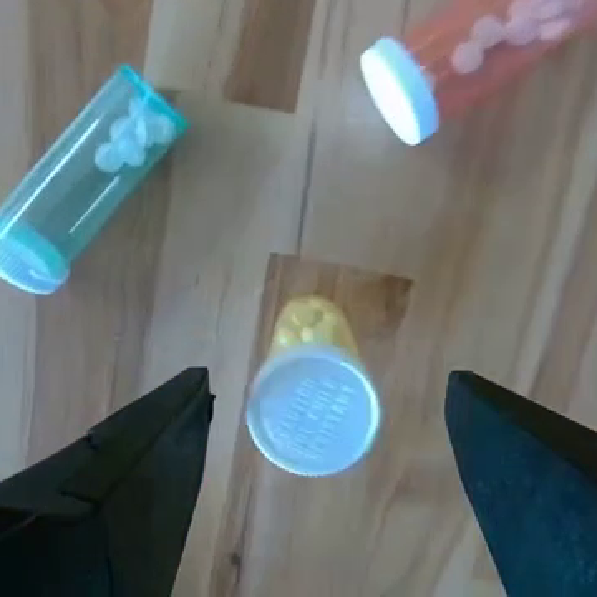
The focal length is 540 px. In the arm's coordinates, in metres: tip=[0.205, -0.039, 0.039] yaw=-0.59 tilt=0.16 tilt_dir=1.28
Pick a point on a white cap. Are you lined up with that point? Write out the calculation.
White cap: pixel (395, 80)
Where the gripper would land: (339, 396)
Offset right in the picture ≈ 0.015 m
Offset up in the picture ≈ 0.069 m
Picture right, in the arm's axes = (cos(yaw), sin(yaw)) = (cos(-0.59), sin(-0.59)) = (0.831, -0.556)
Picture up, in the arm's axes = (-sin(yaw), cos(yaw)) = (0.556, 0.831)
Move = offset right × picture right + offset up × picture up = 0.015 × (0.831, -0.556) + 0.069 × (0.556, 0.831) = (0.051, 0.049) m
Goal = tip + move = (0.205, -0.039) + (0.051, 0.049) = (0.256, 0.010) m
Distance to move = √(0.051² + 0.049²) = 0.071 m
Lined up (within 0.02 m)? 0.071 ≥ 0.02, so no
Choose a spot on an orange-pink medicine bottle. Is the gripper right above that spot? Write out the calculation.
Orange-pink medicine bottle: pixel (431, 72)
Where the gripper would land: (339, 396)
Offset right in the picture ≈ 0.026 m
Offset up in the picture ≈ 0.073 m
Picture right, in the arm's axes = (cos(yaw), sin(yaw)) = (cos(-0.59), sin(-0.59)) = (0.831, -0.556)
Picture up, in the arm's axes = (-sin(yaw), cos(yaw)) = (0.556, 0.831)
Move = offset right × picture right + offset up × picture up = 0.026 × (0.831, -0.556) + 0.073 × (0.556, 0.831) = (0.062, 0.046) m
Goal = tip + move = (0.205, -0.039) + (0.062, 0.046) = (0.267, 0.007) m
Distance to move = √(0.062² + 0.046²) = 0.077 m
Lined up (within 0.02 m)? 0.077 ≥ 0.02, so no
